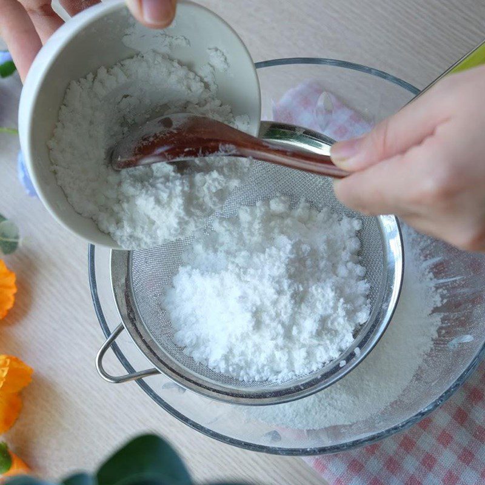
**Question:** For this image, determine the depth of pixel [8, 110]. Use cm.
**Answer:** approx. 48.5 centimetres

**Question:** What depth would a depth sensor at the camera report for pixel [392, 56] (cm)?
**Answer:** approx. 45.8 centimetres

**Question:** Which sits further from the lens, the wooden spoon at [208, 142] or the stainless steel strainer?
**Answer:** the stainless steel strainer

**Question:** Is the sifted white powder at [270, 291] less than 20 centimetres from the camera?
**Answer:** no

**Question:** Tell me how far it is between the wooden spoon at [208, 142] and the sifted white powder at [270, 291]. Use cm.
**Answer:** approx. 9.3 centimetres

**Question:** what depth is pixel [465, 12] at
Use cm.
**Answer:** approx. 45.4 centimetres

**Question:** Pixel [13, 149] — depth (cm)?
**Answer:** approx. 48.3 centimetres

